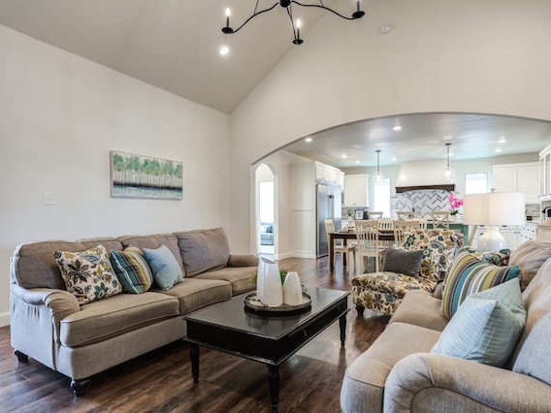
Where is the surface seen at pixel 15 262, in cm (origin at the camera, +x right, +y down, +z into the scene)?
(-189, 41, 240)

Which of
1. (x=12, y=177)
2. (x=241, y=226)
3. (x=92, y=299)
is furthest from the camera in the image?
(x=241, y=226)

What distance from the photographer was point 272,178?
8820 mm

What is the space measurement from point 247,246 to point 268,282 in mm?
3360

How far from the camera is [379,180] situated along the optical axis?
8172 mm

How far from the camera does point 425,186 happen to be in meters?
8.91

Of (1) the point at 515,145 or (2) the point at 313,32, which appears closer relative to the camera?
(2) the point at 313,32

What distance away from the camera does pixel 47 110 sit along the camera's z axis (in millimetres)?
3401

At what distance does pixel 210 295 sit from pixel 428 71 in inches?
145

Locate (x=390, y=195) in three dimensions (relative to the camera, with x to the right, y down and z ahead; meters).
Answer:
(3.47, -0.34, 10.13)

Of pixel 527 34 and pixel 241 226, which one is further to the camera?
pixel 241 226

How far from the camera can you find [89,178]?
3.74 m

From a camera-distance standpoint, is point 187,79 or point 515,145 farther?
point 515,145

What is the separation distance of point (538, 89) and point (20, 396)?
5359 millimetres

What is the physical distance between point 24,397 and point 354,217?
8439mm

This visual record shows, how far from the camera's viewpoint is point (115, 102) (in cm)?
400

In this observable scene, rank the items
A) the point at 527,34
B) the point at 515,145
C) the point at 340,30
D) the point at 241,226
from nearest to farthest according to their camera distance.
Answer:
the point at 527,34, the point at 340,30, the point at 241,226, the point at 515,145

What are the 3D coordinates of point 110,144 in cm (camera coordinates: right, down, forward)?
(-197, -73, 395)

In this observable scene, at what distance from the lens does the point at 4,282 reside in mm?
3186

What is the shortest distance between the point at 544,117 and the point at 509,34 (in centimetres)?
103

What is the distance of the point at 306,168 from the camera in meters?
8.02

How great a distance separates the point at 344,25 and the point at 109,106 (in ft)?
10.6

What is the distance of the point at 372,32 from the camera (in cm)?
439
